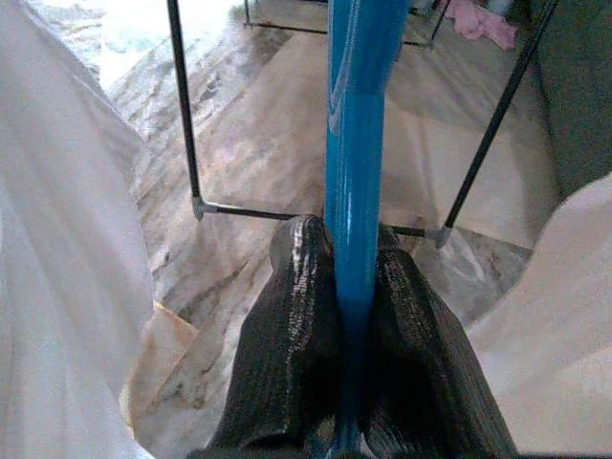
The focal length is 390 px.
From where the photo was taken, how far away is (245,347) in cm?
6.0

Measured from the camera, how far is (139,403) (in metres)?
0.72

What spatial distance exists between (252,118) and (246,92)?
0.291 feet

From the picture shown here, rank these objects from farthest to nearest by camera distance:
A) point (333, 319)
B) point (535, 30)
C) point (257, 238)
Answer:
1. point (257, 238)
2. point (535, 30)
3. point (333, 319)

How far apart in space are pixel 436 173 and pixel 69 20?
3.666 feet

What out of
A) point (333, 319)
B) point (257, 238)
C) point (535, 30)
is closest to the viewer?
point (333, 319)

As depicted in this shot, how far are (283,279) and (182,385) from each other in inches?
30.28

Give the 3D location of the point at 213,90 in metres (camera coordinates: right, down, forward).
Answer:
(-0.248, -0.367, 1.042)

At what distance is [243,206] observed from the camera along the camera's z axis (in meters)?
0.90

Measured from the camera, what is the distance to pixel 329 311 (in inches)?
2.42

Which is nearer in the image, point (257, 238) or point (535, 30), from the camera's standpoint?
point (535, 30)

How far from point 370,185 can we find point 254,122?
0.99 metres

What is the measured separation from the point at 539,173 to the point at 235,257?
77.6cm

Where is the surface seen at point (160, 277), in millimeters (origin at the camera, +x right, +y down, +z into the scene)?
(-310, 108, 826)

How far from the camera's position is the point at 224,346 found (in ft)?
2.54

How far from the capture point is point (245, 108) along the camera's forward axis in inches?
40.22

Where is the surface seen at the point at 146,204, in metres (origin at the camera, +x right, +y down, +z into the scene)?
(-0.366, -0.053, 0.894)

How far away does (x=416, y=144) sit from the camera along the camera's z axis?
98.7 centimetres

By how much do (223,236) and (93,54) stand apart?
0.67 metres

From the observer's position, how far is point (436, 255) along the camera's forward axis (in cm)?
87.4

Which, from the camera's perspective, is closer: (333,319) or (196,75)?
(333,319)

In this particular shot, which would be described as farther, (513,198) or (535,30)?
(513,198)

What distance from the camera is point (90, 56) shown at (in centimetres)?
106.7
